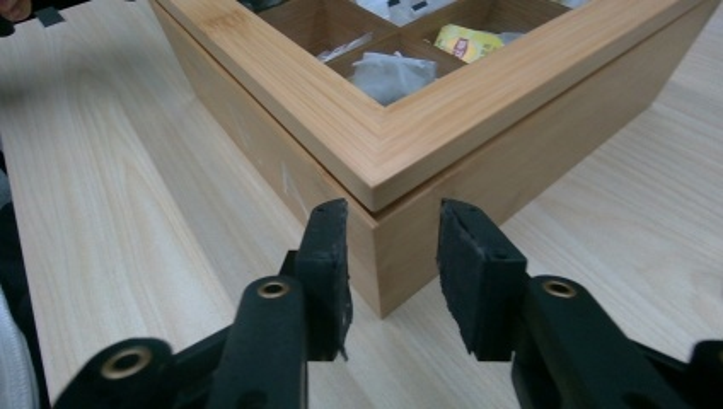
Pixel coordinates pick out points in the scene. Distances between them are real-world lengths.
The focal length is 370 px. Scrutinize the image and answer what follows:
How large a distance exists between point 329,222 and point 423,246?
6.4cm

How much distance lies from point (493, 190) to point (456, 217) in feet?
0.251

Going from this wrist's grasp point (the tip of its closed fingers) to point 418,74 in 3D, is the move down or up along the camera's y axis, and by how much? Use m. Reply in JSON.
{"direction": "up", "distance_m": 0.058}

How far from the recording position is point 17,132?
10.93 inches

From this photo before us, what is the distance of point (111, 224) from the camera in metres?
0.215

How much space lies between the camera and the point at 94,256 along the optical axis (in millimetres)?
202

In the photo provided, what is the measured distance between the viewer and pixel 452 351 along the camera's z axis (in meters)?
0.157

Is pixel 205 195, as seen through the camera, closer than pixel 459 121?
No

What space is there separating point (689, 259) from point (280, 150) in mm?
196

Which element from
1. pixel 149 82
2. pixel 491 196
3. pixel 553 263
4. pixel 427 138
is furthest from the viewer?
pixel 149 82

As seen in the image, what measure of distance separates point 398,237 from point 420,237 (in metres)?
0.016

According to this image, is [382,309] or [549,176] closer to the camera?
[382,309]

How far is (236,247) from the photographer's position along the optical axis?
19.8cm

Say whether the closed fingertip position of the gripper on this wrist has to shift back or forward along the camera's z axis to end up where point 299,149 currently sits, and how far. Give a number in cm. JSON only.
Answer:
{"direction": "forward", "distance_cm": 2.1}

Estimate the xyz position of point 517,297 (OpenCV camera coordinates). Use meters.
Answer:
(0.030, 0.018, 0.070)

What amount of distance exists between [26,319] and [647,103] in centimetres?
38.8

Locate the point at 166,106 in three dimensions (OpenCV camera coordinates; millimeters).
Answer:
(-149, -75, 283)

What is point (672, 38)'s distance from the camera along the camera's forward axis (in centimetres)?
17.9

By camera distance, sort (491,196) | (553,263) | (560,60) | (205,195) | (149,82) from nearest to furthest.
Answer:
(560,60), (491,196), (553,263), (205,195), (149,82)

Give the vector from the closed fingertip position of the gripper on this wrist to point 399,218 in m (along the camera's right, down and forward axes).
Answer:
(0.003, -0.002, 0.004)

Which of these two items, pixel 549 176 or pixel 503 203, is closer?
pixel 503 203

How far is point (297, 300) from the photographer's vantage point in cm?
6.5

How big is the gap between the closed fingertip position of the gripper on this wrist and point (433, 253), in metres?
0.050

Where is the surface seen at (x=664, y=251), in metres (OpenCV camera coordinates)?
(0.147, 0.023, 0.178)

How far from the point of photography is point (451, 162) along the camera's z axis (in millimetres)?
115

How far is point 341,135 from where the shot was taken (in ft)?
0.358

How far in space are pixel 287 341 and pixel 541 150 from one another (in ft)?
0.471
